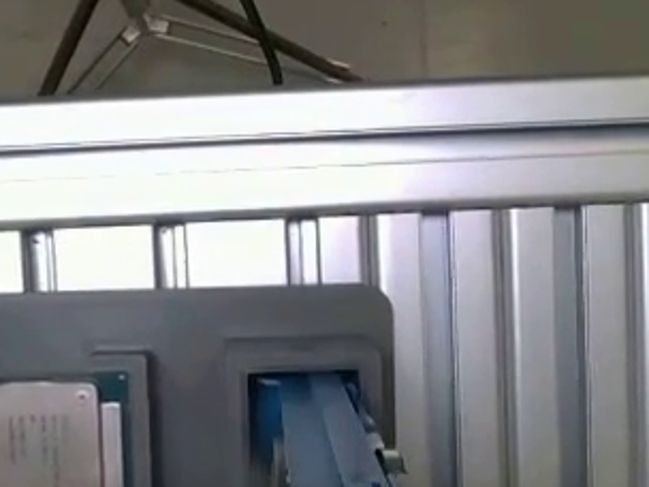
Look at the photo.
Give the depth of the surface at (x=184, y=22) relative to the camera. Give it in inches. 40.5 in
In terms of distance from the camera, does the surface at (x=539, y=63) exceed the surface at (x=120, y=423)? Return a boolean. true
From the camera, how far is the white-topped square chip at (x=35, y=456)? Give it in inches. 9.0 in
